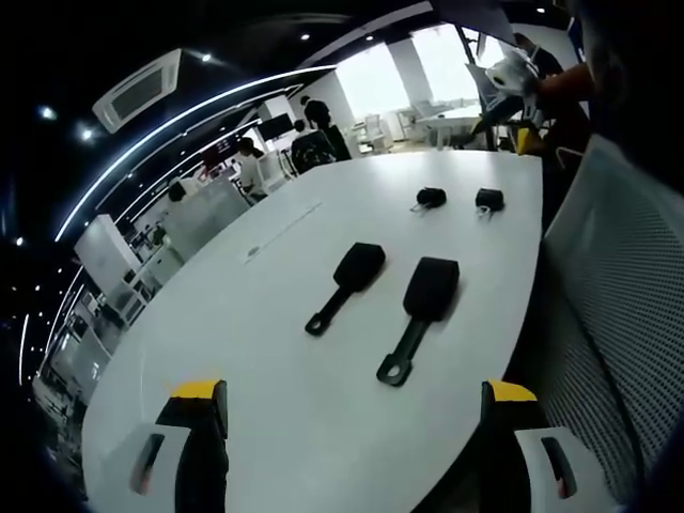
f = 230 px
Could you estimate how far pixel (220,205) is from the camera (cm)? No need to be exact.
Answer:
101 cm
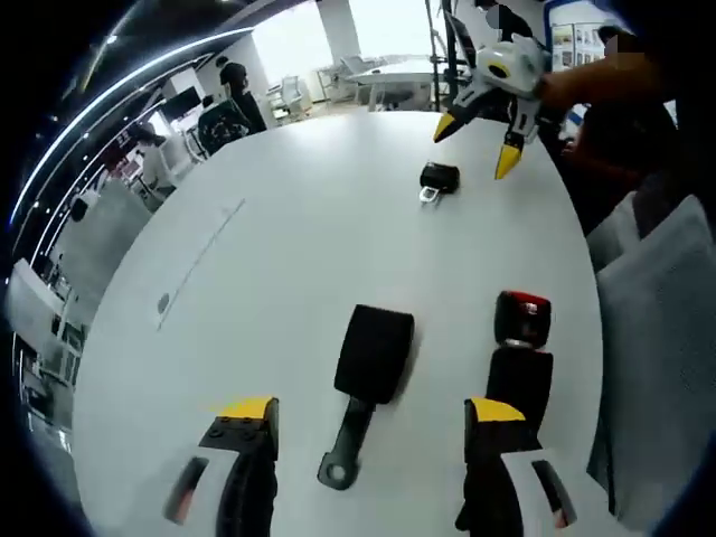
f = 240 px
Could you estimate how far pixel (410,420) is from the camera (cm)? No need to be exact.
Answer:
17 cm
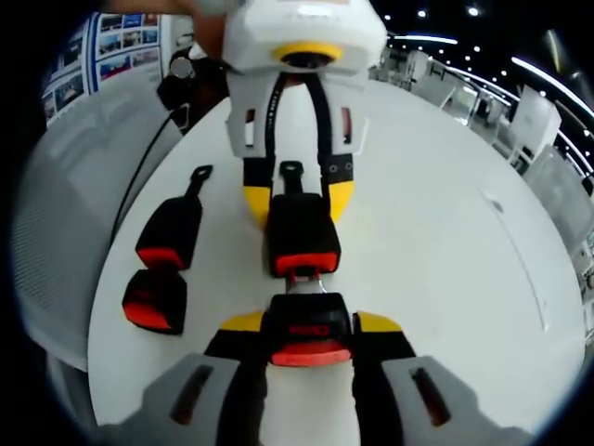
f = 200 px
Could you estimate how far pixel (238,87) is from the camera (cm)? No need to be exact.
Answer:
9 cm
